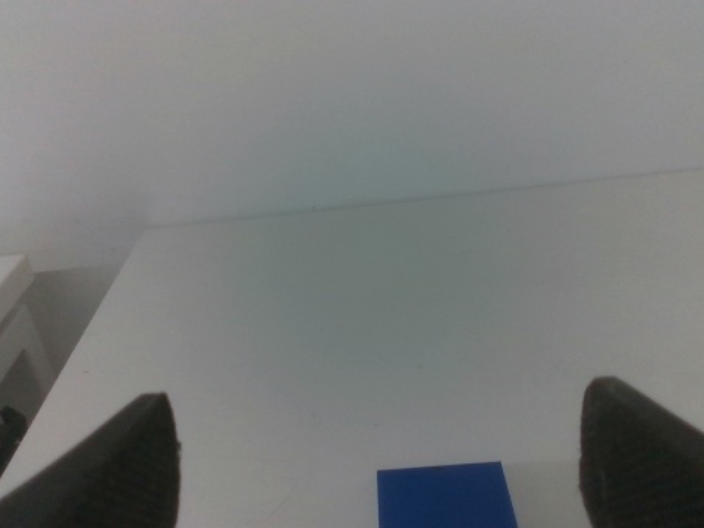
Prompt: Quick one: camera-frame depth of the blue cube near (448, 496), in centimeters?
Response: 25.6 centimeters

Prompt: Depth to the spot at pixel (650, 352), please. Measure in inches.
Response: 15.6 inches

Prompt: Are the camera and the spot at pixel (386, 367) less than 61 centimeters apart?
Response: yes

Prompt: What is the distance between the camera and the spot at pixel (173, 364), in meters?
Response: 0.446 meters

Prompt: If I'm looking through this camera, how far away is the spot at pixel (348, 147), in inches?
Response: 23.5 inches

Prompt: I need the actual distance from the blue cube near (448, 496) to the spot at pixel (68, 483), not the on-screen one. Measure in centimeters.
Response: 19.4 centimeters

